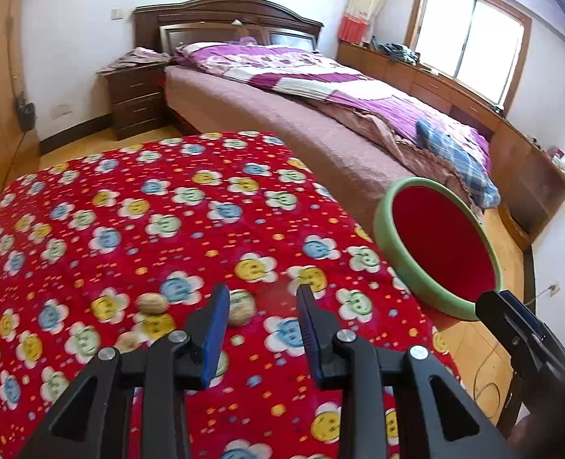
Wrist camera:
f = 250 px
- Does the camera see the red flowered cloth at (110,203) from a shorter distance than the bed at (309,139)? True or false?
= True
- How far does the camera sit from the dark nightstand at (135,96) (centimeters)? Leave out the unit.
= 125.2
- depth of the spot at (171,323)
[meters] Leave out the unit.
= 0.178
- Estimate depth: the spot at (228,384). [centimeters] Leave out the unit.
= 15.4
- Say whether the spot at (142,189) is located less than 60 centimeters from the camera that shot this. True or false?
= True
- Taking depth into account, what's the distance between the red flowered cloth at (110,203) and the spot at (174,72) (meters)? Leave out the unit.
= 1.468
